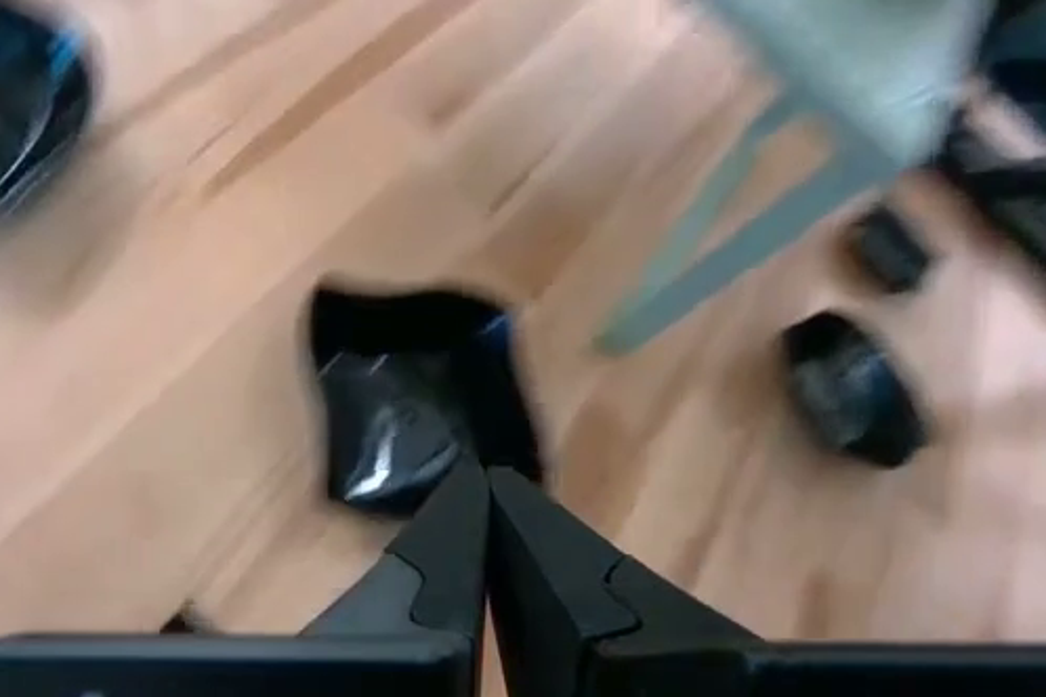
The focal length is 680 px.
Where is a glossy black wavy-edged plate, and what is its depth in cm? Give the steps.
Location: (412, 349)
Opposite edges: (323, 405), (517, 380)
Size in the image = √((517 - 323)² + (405 - 380)²) = 196 px
Real size ≈ 7.6 cm
Depth = focal length × real size / size in the image = 680 × 7.6 / 196 = 26.4 cm
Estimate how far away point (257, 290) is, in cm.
27.4
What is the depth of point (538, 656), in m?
0.075
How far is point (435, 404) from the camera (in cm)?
28.5
